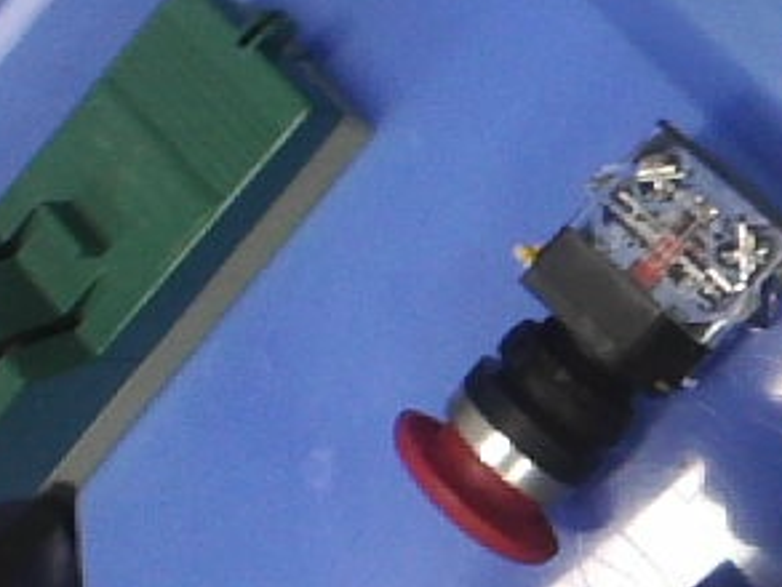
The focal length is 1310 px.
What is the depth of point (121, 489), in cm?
29.3
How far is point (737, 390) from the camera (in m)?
0.244
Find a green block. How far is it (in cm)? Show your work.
Location: (25, 332)
Edges: (29, 160), (201, 332)
Apparent size = √((201 − 29)² + (332 − 160)²) = 243 px
Real size ≈ 4.9 cm
Distance from the camera = focal length × real size ÷ apparent size = 1310 × 4.9 ÷ 243 = 26.4 cm
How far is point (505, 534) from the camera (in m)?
0.223
